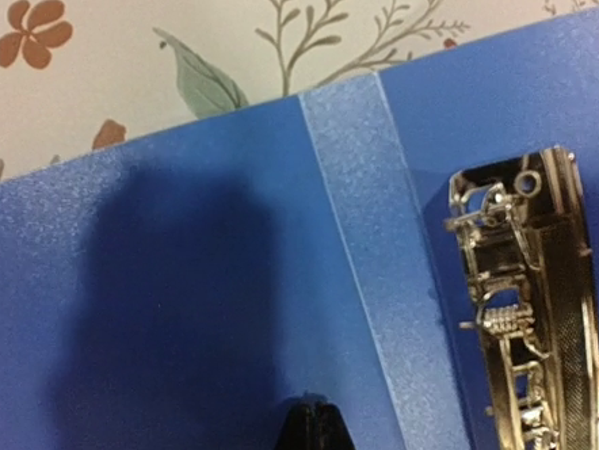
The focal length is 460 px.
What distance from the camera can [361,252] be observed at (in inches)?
4.07

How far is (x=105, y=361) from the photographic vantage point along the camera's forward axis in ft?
0.27

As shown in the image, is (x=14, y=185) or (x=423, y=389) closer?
(x=14, y=185)

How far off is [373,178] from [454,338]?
44mm

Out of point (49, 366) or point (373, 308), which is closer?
point (49, 366)

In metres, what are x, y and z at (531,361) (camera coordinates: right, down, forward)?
(0.054, 0.033, 0.096)

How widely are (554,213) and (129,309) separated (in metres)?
0.09

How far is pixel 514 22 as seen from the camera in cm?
12.1

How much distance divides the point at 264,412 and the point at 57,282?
0.168ft

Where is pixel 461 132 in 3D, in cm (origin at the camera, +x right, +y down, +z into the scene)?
(3.9, -2.2, 10.5)

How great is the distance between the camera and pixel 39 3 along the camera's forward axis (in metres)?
0.08

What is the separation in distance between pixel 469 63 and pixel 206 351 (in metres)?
0.09

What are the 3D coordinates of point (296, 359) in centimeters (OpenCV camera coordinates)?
(-0.1, 2.9, 9.8)

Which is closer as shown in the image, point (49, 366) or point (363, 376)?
point (49, 366)

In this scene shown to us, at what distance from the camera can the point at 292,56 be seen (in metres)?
0.10

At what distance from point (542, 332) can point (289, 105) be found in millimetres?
78

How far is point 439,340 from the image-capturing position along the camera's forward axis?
0.11 m

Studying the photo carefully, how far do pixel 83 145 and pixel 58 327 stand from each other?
3.6 centimetres

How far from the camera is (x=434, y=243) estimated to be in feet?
0.35

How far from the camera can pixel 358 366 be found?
0.10 meters

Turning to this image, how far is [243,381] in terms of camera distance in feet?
0.31
